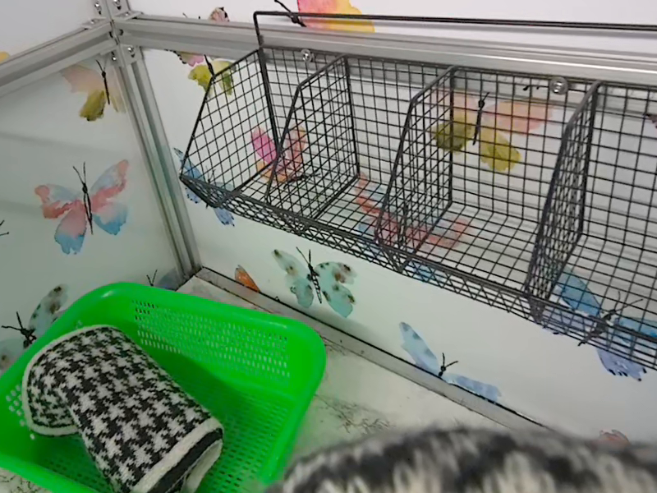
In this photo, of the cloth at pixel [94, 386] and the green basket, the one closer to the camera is the cloth.
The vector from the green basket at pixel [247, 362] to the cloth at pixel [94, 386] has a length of 19.1 centimeters.
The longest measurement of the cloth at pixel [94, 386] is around 23.5 centimeters.
